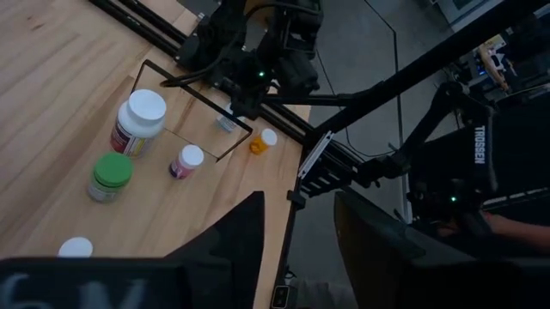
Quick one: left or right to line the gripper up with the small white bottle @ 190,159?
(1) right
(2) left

(2)

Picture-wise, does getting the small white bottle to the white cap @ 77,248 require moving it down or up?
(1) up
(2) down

(2)

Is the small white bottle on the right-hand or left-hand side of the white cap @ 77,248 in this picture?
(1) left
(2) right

(2)

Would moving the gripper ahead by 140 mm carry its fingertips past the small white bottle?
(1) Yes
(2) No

(2)

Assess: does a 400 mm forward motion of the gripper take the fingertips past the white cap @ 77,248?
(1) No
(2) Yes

(2)

